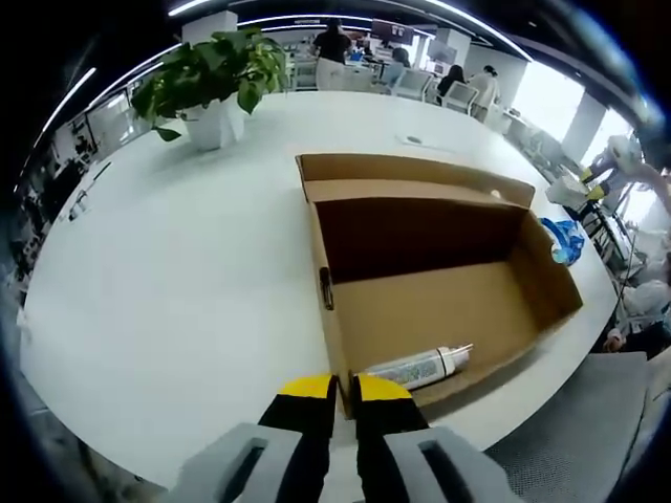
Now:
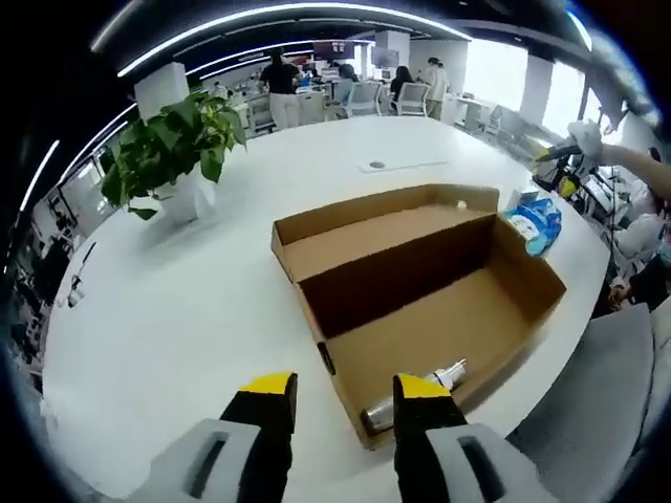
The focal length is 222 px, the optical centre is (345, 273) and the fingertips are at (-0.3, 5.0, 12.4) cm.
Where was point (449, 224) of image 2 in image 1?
[481, 200]
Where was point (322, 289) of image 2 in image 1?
[338, 220]
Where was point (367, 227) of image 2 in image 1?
[395, 184]
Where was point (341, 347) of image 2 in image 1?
[345, 294]
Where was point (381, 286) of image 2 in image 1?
[400, 241]
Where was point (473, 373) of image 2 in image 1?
[475, 364]
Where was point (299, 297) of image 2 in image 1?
[311, 219]
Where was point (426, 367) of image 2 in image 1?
[432, 341]
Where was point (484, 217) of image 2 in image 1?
[517, 207]
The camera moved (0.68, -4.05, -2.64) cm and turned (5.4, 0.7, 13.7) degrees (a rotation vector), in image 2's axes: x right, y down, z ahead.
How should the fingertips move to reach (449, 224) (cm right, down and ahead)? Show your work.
Match in image 1: (481, 200)
Lens distortion: too large to triangulate
Depth by eye ≈ 24.4 cm
Right of the camera ≈ 12.6 cm
Down from the camera ≈ -5.9 cm
From the fingertips = (right, down, depth) − fingertips = (12.6, -5.9, 24.4) − (-0.3, 5.0, 12.4) = (12.9, -10.9, 12.0) cm
Between the fingers? no
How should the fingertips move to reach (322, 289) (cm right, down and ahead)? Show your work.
Match in image 1: (338, 220)
Lens distortion: small
With the camera's turn undone = (338, 220) rotated by (-5.4, -0.7, -13.7) degrees = (326, 245)
Shift in y = 245 − 289 = -44 px
Pixels from centre = 245 − 273 = -28 px
Depth = (focal length × move down − pixels from centre × move ahead) / shift = (222 × (-4.05) − (-28) × (-2.64)) / (-44) = (-899.1 − 73.92) / (-44) = -973.02 / (-44) = 22.1 cm
Right of the camera = (x − centre x) × depth / focal length = (322 − 345) × 22.1 / 222 = -2.3 cm
Down from the camera = (y − centre y) × depth / focal length = (289 − 273) × 22.1 / 222 = 1.6 cm
From the fingertips = (right, down, depth) − fingertips = (-2.3, 1.6, 22.1) − (-0.3, 5.0, 12.4) = (-2.0, -3.4, 9.7) cm
Between the fingers? no
